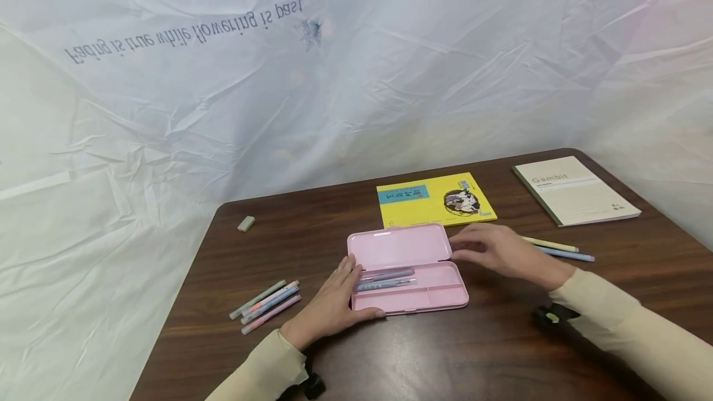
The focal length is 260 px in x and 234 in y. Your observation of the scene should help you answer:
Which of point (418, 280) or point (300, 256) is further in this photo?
point (300, 256)

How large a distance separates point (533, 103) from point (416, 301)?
0.525 metres

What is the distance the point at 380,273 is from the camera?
499 millimetres

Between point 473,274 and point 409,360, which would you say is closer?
point 409,360

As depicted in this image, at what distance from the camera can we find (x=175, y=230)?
576mm

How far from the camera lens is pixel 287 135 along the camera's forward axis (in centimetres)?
60.9

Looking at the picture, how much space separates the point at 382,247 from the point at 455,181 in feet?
0.896

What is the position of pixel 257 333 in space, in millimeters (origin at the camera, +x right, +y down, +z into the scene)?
(-178, 271, 467)

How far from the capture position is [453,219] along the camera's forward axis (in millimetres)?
558

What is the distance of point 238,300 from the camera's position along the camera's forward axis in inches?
20.35

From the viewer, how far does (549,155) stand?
2.170 ft

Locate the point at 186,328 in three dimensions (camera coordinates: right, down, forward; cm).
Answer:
(-32.3, 27.6, 49.2)

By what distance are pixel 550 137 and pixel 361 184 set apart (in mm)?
488

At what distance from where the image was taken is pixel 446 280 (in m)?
0.462

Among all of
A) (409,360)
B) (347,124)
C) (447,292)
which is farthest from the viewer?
(347,124)

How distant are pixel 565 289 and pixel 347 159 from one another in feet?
1.614

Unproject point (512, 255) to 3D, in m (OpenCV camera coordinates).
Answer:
(0.220, 0.089, 0.361)

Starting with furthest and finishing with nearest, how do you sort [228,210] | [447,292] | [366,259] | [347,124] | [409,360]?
[228,210] → [347,124] → [366,259] → [447,292] → [409,360]

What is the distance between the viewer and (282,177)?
0.700 metres

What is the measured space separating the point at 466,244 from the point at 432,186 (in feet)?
0.707

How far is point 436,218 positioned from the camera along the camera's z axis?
569mm

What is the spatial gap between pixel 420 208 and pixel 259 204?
17.63 inches
